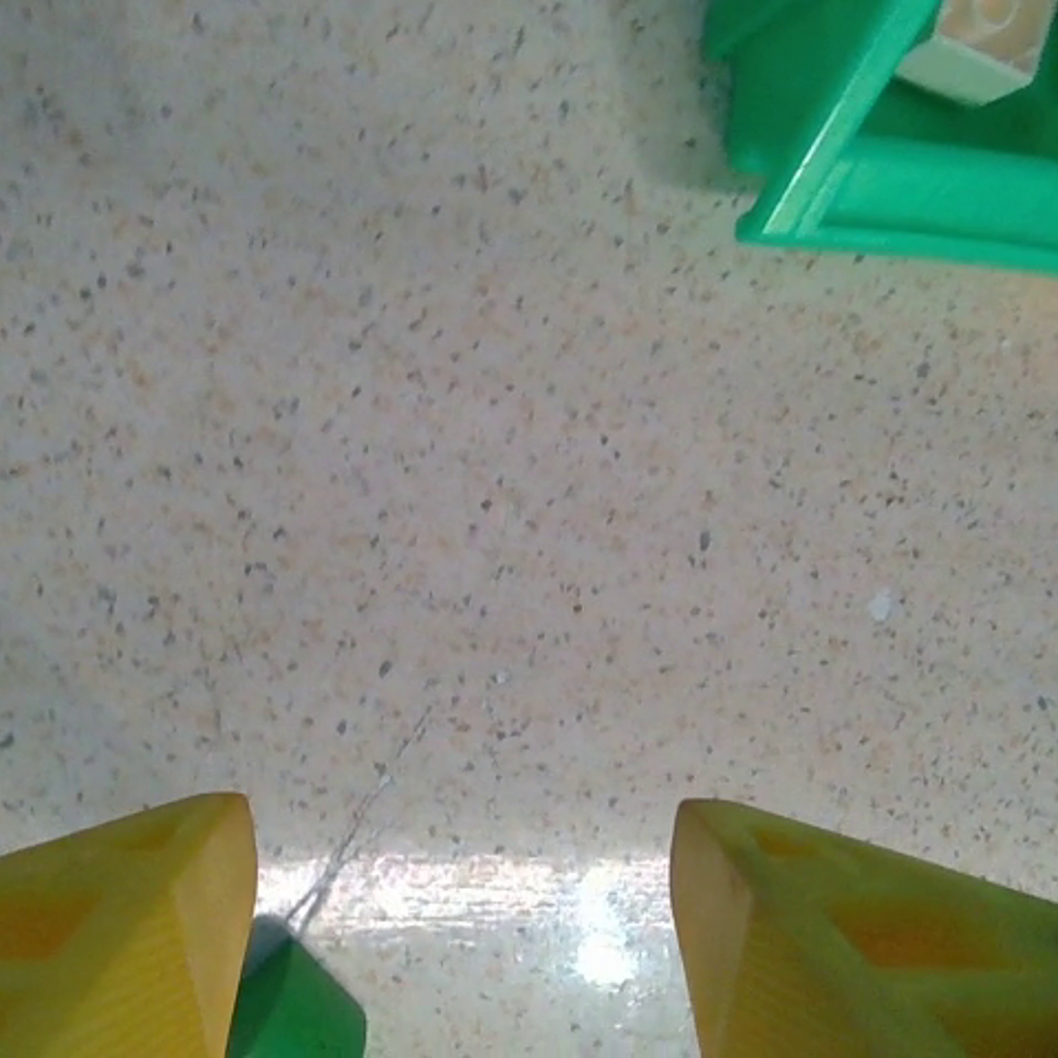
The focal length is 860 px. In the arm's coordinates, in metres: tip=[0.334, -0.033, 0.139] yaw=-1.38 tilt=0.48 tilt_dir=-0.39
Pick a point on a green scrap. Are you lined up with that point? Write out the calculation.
Green scrap: pixel (289, 1010)
Going straight down, the gripper lands at: (325, 624)
Offset right in the picture ≈ -0.011 m
Offset up in the picture ≈ -0.094 m
Picture right, in the arm's axes = (cos(yaw), sin(yaw)) = (cos(-1.38), sin(-1.38)) = (0.190, -0.982)
Picture up, in the arm's axes = (-sin(yaw), cos(yaw)) = (0.982, 0.190)
Move = offset right × picture right + offset up × picture up = -0.011 × (0.190, -0.982) + (-0.094) × (0.982, 0.190) = (-0.094, -0.007) m
New position = tip + move = (0.334, -0.033) + (-0.094, -0.007) = (0.240, -0.040) m
Length of the move = √((-0.094)² + (-0.007)²) = 0.094 m
Lined up (within 0.02 m)? 0.094 ≥ 0.02, so no
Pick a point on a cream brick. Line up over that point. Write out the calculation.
Cream brick: pixel (984, 47)
Going straight down, the gripper lands at: (325, 624)
Offset right in the picture ≈ 0.165 m
Offset up in the picture ≈ 0.145 m
Picture right, in the arm's axes = (cos(yaw), sin(yaw)) = (cos(-1.38), sin(-1.38)) = (0.190, -0.982)
Picture up, in the arm's axes = (-sin(yaw), cos(yaw)) = (0.982, 0.190)
Move = offset right × picture right + offset up × picture up = 0.165 × (0.190, -0.982) + 0.145 × (0.982, 0.190) = (0.174, -0.134) m
New position = tip + move = (0.334, -0.033) + (0.174, -0.134) = (0.508, -0.167) m
Length of the move = √(0.174² + (-0.134)²) = 0.220 m
Lined up before moving (within 0.02 m)? 0.220 ≥ 0.02, so no
